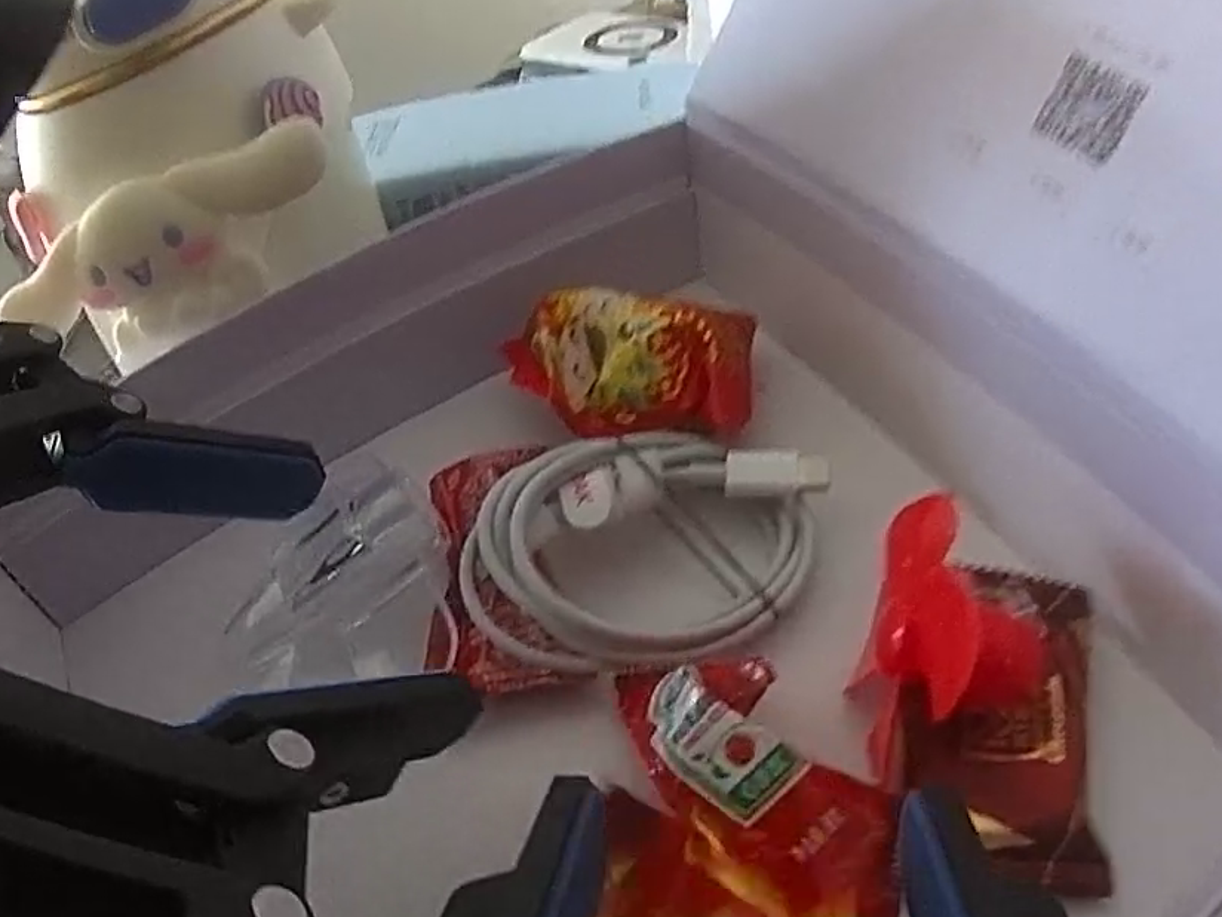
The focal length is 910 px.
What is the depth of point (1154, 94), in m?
0.143
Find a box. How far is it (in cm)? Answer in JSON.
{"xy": [1219, 134], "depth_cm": 13.6}
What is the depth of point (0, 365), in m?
0.126
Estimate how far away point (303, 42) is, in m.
0.185
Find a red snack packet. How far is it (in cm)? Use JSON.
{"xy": [619, 362], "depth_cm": 20.7}
